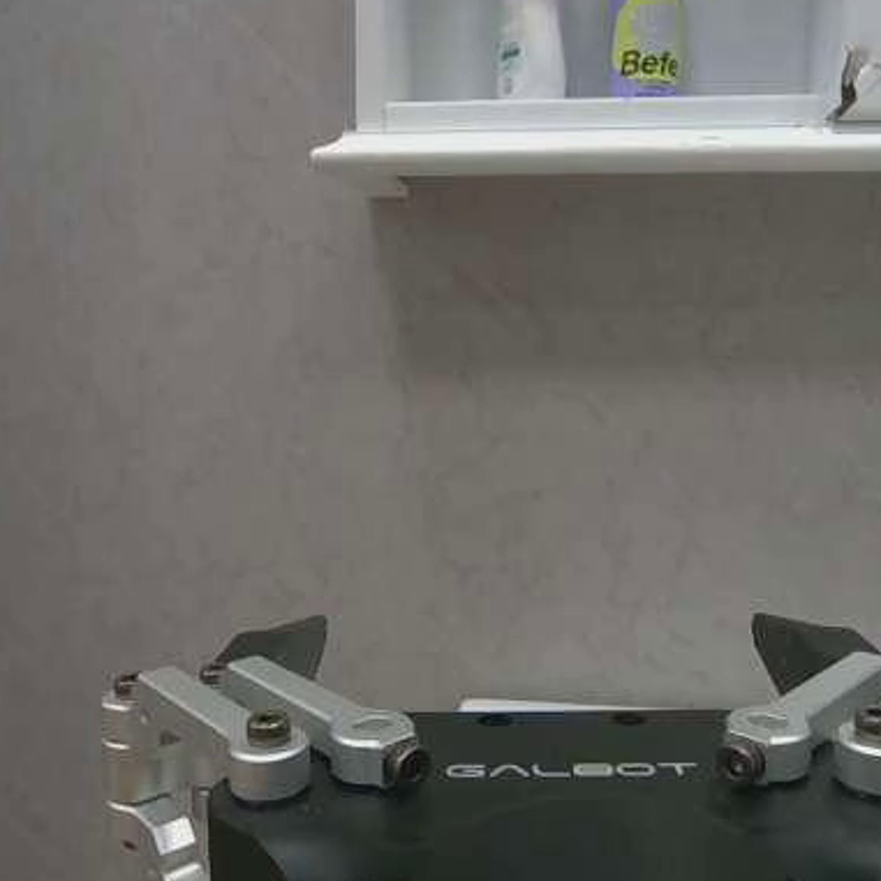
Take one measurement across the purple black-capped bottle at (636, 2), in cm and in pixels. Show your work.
Real size: about 4.2 cm
Opposite edges: (611, 2), (680, 2)
Size in the image = 680 - 611 = 69 px
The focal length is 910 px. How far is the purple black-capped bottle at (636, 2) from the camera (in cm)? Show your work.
Distance = focal length * real size / size in the image = 910 * 4.2 / 69 = 55.4 cm
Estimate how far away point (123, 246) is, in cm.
68.0
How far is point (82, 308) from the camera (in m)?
0.689
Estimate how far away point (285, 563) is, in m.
0.691
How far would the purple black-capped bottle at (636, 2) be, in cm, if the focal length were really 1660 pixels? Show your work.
Distance = focal length * real size / size in the image = 1660 * 4.2 / 69 = 101.0 cm
